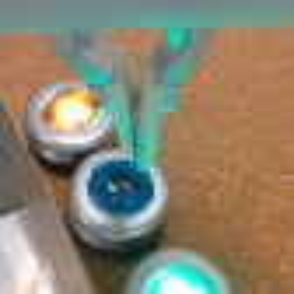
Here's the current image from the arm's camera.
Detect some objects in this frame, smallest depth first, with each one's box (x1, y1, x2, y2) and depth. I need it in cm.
- round silver push light: [122, 248, 234, 294], 21.3 cm
- round silver push light: [70, 150, 168, 252], 23.2 cm
- round silver push light: [24, 80, 116, 164], 26.5 cm

